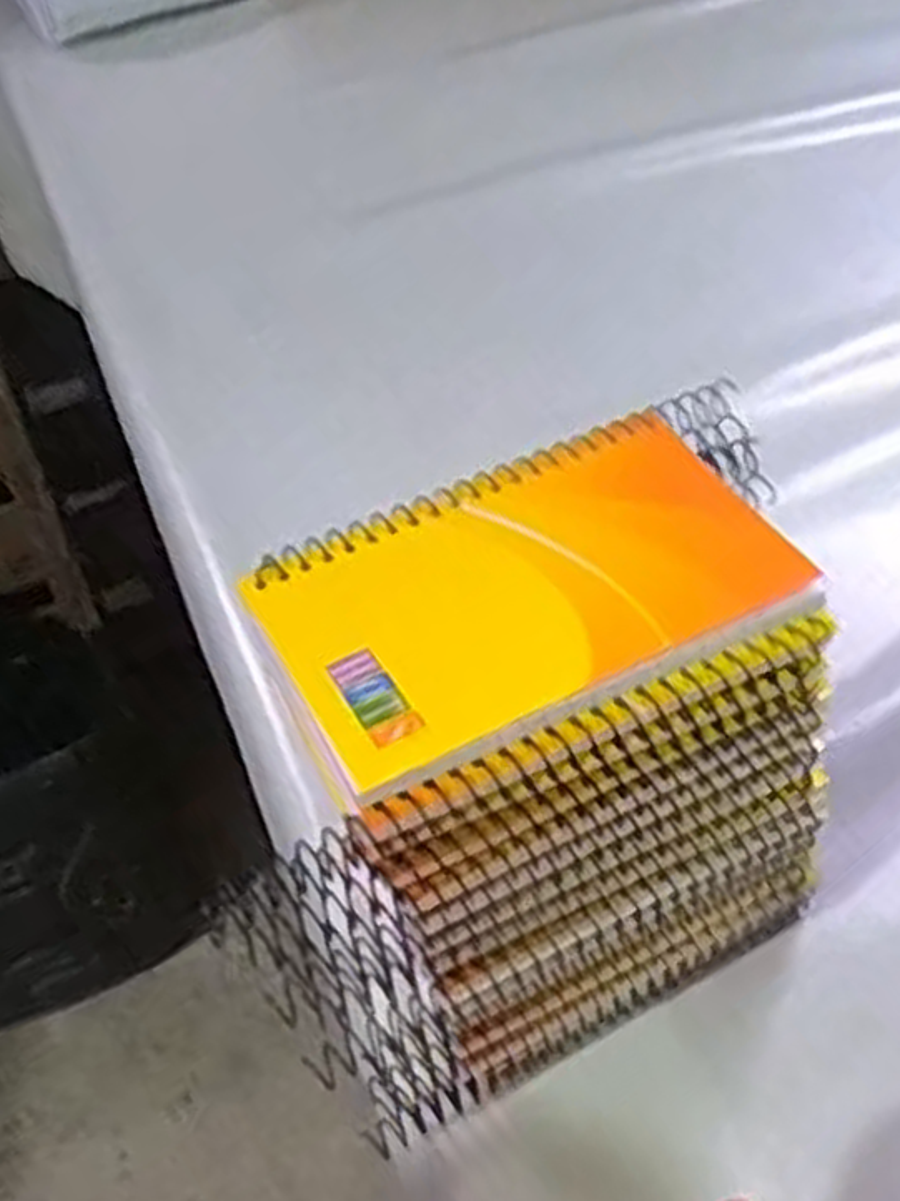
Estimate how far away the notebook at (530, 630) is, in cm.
32.2
